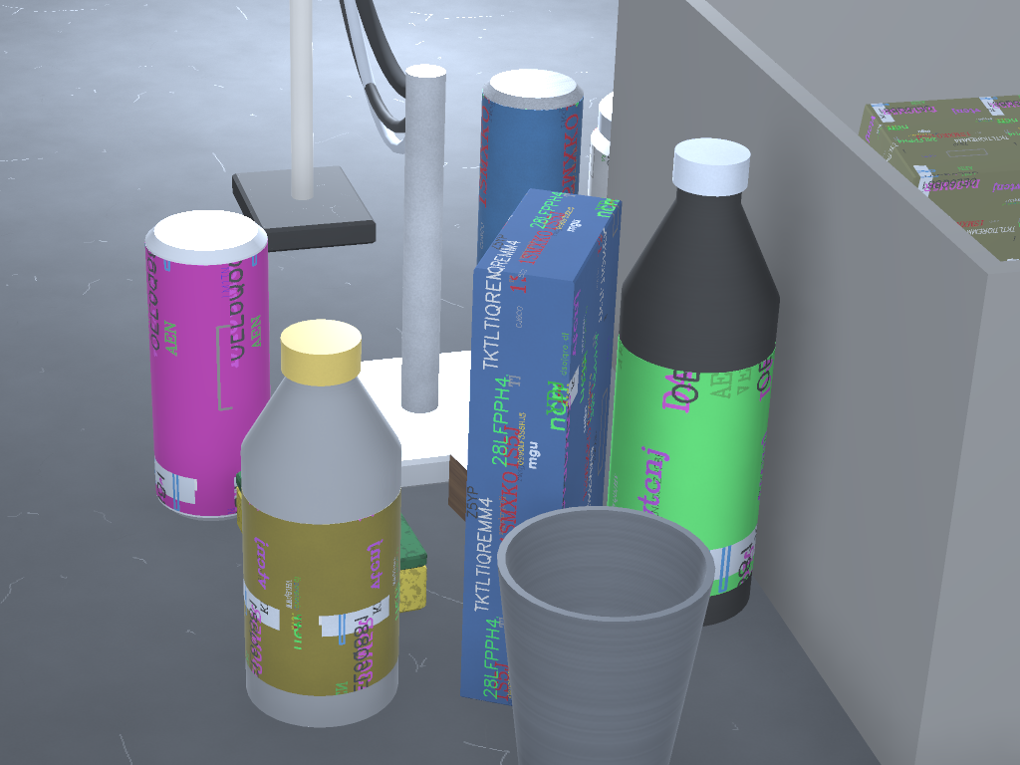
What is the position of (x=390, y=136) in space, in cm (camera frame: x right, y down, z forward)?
(-5.8, -12.0, 105.8)

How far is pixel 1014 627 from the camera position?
793 millimetres

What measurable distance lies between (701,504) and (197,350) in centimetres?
22.9

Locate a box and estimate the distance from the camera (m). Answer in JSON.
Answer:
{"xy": [534, 396], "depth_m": 0.801}

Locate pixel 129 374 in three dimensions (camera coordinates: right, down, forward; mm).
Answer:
(-195, -4, 1112)

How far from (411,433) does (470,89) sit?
1.758ft

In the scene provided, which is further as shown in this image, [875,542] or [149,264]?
[149,264]

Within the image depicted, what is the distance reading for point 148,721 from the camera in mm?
849

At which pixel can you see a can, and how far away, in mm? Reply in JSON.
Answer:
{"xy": [205, 355], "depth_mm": 943}

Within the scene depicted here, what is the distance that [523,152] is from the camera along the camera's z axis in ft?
3.677

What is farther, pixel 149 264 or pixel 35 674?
pixel 149 264

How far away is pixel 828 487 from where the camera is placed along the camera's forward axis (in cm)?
86.8

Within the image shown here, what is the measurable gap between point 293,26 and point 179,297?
1.154 feet

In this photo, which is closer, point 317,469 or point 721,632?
point 317,469

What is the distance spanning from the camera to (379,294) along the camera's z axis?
121.0 cm

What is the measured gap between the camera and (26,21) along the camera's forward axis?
1.616m

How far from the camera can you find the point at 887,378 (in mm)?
804

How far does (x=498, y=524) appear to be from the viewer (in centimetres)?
83.0

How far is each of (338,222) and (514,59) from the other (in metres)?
0.365
